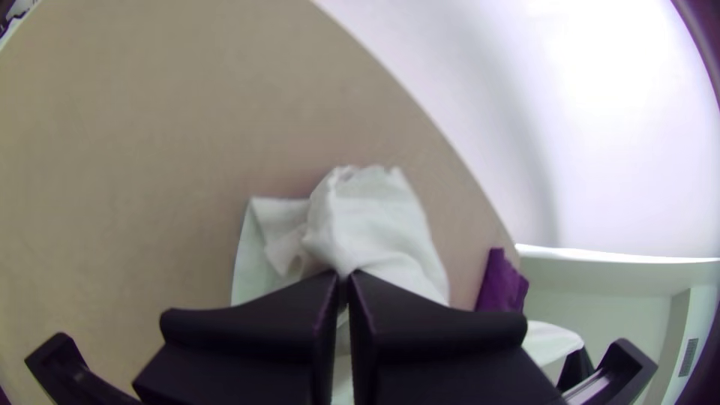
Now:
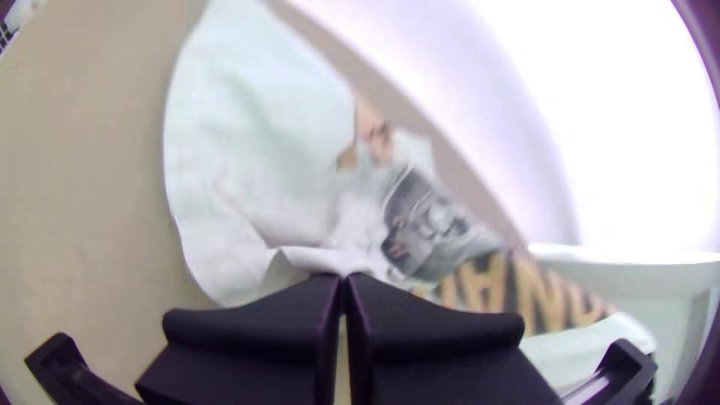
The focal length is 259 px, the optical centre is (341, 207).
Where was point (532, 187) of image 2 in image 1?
[522, 192]
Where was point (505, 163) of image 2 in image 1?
[500, 170]
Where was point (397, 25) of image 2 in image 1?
[421, 46]
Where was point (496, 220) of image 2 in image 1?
[490, 221]
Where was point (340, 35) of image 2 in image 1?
[372, 52]
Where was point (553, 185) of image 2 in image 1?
[540, 190]
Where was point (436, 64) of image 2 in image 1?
[451, 82]
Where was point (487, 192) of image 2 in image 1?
[483, 196]
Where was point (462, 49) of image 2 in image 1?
[476, 73]
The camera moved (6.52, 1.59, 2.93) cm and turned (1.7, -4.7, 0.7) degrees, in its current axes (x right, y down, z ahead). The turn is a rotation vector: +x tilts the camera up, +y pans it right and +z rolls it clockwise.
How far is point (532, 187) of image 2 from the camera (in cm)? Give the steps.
Same point in image 1: (522, 192)
Lens distortion: too large to triangulate
Depth ≈ 48.8 cm
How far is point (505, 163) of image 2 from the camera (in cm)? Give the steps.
Same point in image 1: (500, 170)
Lens distortion: too large to triangulate
Depth ≈ 45.5 cm
